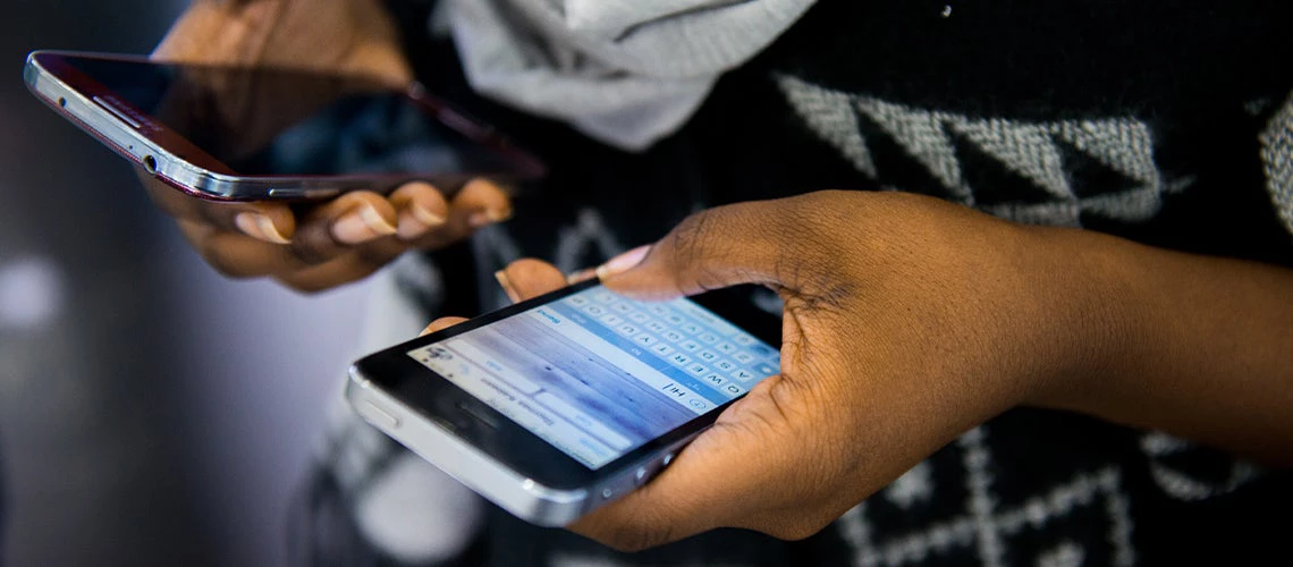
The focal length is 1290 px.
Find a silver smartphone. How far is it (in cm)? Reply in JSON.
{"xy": [271, 129], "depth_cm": 32.9}
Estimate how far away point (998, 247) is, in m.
0.28
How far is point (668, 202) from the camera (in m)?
0.37
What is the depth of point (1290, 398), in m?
0.31
